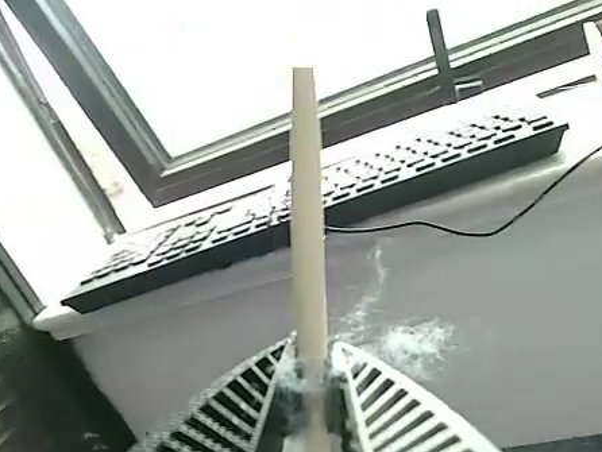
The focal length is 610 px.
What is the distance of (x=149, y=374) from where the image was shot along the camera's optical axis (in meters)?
0.64

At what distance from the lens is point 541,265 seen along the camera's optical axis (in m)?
0.51

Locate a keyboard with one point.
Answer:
(327, 199)

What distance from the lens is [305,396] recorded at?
0.400ft

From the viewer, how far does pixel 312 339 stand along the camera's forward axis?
0.414ft

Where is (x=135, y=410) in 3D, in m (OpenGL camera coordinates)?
(-0.178, -0.200, -0.665)

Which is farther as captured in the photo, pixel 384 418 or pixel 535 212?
pixel 535 212

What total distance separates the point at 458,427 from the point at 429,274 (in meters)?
0.44

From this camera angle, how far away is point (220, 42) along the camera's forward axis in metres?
0.78

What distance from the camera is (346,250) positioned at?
53.4cm

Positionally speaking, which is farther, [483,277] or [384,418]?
[483,277]

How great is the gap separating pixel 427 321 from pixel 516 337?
0.264 ft

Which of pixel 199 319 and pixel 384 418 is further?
pixel 199 319

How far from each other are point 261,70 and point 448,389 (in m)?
0.45

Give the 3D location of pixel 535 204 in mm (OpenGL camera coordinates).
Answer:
(183, 17, -473)

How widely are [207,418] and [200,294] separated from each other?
46.3 cm

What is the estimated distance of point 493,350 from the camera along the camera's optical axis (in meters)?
0.55

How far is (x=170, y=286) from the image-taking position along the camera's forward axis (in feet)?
1.84
